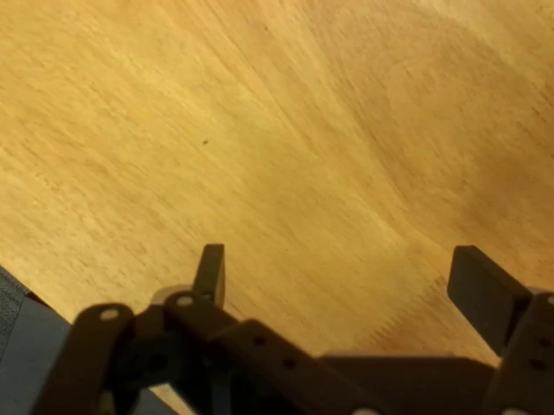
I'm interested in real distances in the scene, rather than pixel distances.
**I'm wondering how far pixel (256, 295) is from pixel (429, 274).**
About 77 mm.

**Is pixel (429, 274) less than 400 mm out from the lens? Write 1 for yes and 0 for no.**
1

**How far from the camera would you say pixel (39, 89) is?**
About 176 mm.

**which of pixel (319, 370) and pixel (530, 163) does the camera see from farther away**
Pixel (530, 163).

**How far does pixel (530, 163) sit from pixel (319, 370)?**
About 140 mm.

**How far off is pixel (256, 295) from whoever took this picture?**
About 195 mm.

